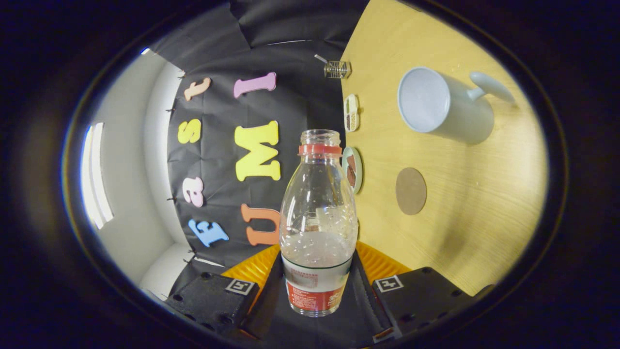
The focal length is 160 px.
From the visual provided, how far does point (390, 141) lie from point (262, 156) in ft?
2.26

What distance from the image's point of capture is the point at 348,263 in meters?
0.10

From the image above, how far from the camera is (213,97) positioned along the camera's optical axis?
0.79 metres

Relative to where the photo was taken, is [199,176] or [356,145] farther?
[199,176]

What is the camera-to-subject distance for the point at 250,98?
0.79 m

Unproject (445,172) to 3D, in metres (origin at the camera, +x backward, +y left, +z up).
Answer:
(-0.171, -0.190, 0.013)

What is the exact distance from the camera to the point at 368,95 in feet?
1.34

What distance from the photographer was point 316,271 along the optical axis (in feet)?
0.30

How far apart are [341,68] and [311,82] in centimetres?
33.0

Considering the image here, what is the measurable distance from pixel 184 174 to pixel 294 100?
1003 millimetres

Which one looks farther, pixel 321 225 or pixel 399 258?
pixel 399 258

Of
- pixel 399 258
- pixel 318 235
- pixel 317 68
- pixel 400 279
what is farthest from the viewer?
pixel 317 68

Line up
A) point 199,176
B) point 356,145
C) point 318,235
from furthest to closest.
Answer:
point 199,176 → point 356,145 → point 318,235

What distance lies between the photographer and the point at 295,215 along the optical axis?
0.326ft

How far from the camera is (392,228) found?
33.9 centimetres

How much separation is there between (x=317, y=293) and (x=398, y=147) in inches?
13.05

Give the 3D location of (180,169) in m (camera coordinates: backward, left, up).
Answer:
(-0.912, 1.050, 0.102)

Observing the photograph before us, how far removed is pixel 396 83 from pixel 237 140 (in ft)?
2.86

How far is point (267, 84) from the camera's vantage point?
29.95 inches

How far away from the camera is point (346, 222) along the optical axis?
10.1cm

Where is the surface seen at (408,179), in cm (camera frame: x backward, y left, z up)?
(-27.7, -18.6, 0.4)

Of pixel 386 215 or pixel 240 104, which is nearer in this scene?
pixel 386 215

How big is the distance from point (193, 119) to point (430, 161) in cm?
135.4
